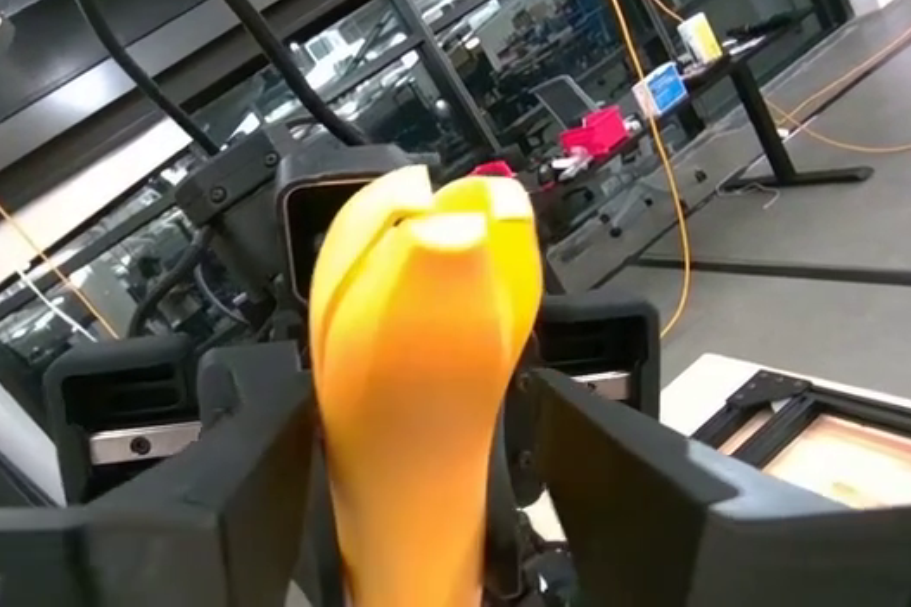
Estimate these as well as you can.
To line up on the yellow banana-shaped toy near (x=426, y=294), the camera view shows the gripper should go up.
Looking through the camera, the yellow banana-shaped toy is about 8.3 centimeters away.
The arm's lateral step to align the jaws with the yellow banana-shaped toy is 0.3 centimeters to the left.
